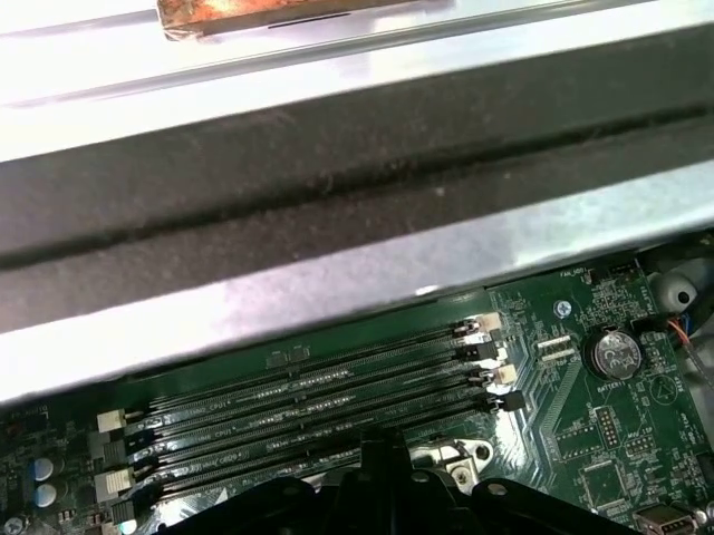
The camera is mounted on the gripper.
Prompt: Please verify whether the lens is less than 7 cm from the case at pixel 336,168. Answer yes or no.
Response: yes

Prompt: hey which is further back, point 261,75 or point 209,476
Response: point 261,75

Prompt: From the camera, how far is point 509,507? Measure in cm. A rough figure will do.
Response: 9

